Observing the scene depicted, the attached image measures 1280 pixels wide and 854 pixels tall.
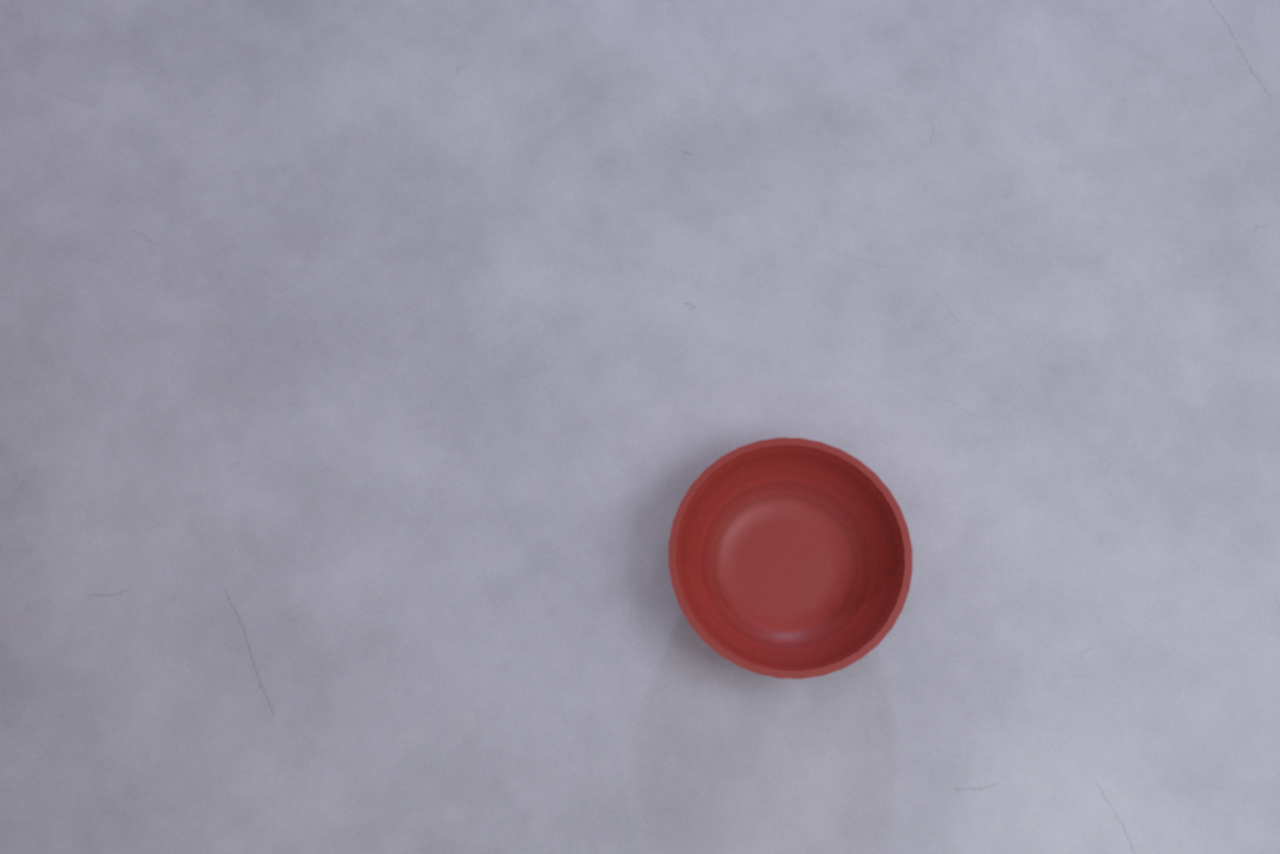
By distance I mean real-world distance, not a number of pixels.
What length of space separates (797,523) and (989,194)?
17.0 cm

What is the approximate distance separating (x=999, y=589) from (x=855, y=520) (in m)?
0.07

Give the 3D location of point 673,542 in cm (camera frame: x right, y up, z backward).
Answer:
(1.3, -4.5, -58.1)

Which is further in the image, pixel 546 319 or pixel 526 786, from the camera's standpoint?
pixel 546 319

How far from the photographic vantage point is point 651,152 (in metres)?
0.66

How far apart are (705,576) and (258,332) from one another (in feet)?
0.70

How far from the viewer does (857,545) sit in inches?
23.69

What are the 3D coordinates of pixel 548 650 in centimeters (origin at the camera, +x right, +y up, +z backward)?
(-3.6, -8.9, -59.9)

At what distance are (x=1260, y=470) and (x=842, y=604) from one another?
0.601 feet

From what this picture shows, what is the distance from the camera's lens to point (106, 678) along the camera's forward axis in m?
0.60

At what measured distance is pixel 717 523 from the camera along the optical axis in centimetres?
60.3

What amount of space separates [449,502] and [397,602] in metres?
0.04

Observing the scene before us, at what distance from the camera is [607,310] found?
63.6cm

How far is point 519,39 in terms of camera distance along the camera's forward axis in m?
0.67

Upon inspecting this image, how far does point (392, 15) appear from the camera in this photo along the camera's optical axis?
672mm

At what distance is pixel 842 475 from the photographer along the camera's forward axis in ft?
1.96

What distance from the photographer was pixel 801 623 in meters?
0.60

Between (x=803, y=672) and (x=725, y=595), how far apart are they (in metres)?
0.05

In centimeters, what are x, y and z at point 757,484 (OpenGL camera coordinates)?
(4.7, -2.3, -60.5)

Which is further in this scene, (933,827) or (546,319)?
(546,319)
